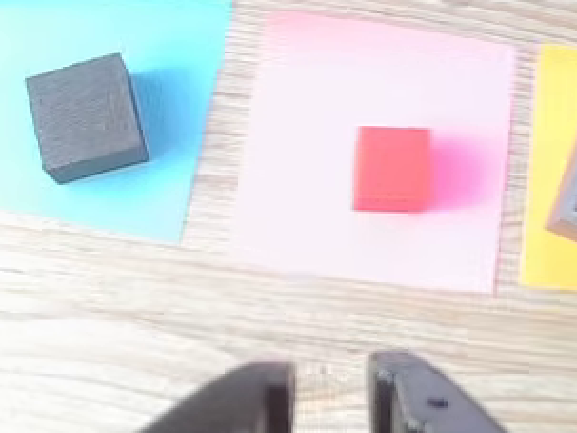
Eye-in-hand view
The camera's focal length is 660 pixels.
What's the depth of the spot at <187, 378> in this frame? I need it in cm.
33.4
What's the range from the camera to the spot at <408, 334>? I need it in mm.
340
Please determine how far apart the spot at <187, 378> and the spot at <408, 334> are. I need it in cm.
11.3
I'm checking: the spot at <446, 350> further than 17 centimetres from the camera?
yes
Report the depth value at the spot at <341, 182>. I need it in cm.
35.7
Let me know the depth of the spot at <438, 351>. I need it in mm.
338
